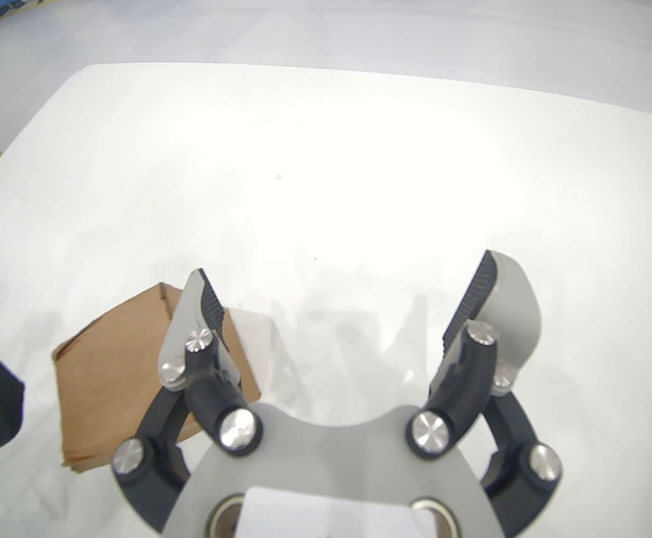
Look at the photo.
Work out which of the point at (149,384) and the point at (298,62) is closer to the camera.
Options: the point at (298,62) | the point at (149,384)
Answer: the point at (149,384)
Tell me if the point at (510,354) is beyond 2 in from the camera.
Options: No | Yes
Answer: Yes
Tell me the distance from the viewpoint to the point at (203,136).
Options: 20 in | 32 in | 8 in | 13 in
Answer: 13 in
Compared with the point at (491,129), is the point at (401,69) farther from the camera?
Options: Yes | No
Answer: Yes
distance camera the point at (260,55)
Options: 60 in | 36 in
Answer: 60 in
